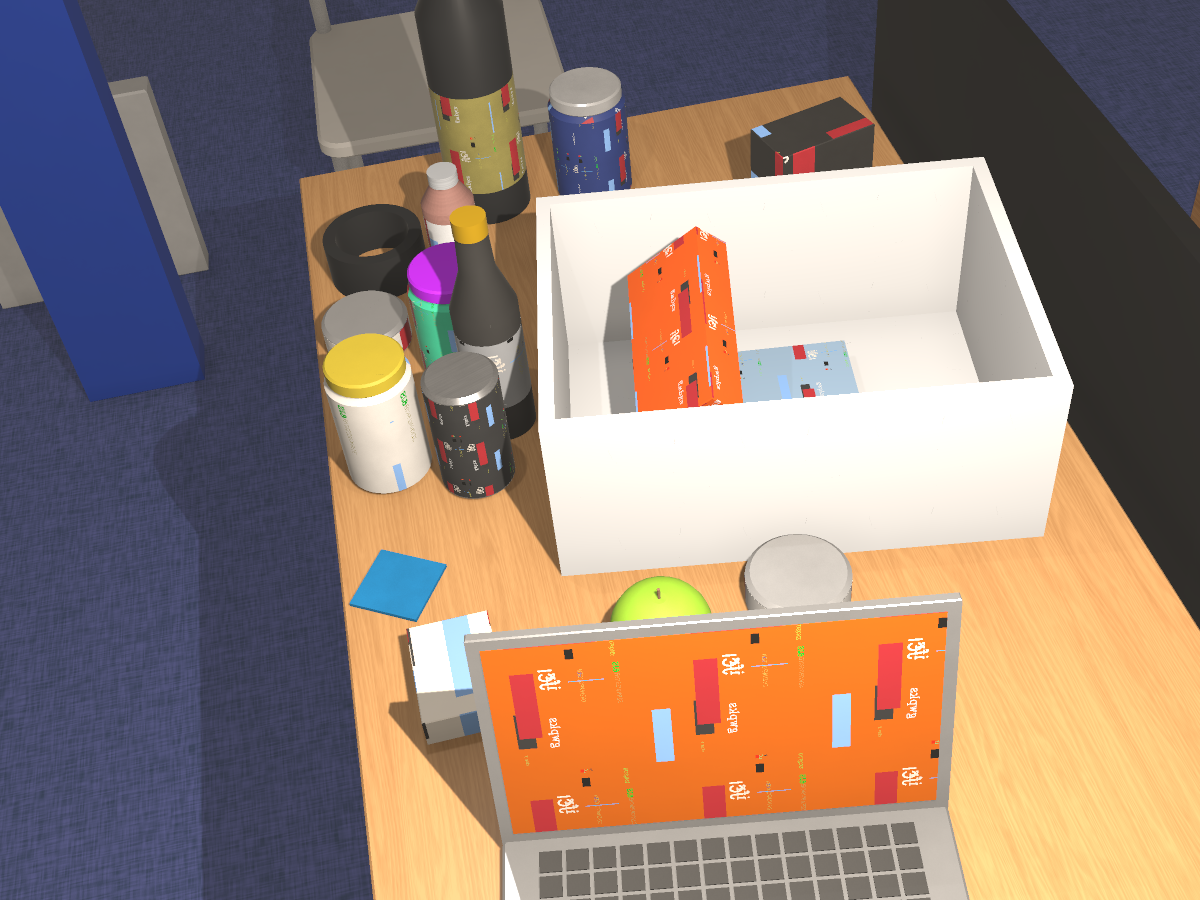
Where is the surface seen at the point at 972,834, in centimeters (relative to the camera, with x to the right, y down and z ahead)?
(26.1, 26.9, 102.1)

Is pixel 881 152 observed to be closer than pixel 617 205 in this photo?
No

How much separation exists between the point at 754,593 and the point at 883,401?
18.3cm

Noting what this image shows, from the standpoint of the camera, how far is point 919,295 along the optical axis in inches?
54.68

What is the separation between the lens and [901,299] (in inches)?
54.79

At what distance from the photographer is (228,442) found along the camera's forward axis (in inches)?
103.65

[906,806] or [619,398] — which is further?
[619,398]

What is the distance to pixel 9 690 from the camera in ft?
7.474

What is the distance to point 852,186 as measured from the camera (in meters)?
1.297

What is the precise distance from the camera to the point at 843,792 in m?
1.012

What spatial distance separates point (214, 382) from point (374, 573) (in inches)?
64.14

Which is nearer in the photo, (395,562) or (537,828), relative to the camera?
(537,828)

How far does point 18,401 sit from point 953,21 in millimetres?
1981

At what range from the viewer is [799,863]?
1.002m

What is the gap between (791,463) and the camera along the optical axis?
1.131m

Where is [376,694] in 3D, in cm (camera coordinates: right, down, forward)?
(-17.6, 19.3, 114.8)

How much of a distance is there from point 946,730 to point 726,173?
797 millimetres
